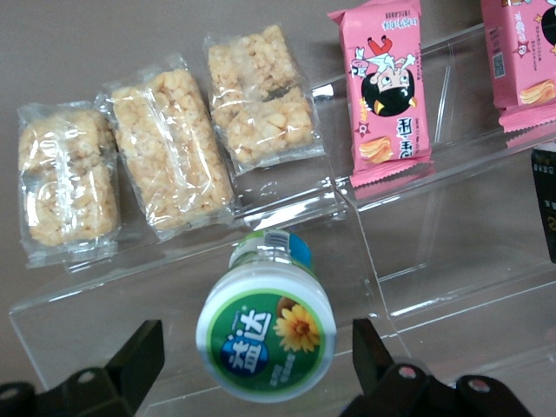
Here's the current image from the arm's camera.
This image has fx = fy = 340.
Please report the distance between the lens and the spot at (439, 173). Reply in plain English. Measured from the camera, the spot at (439, 173) is 27.4 cm away.
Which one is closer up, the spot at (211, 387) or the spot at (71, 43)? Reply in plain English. Of the spot at (211, 387) and the spot at (71, 43), nearest the camera position is the spot at (71, 43).
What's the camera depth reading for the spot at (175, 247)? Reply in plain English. The spot at (175, 247) lies at roughly 29.0 cm from the camera.
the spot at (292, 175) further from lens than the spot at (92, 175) Yes.
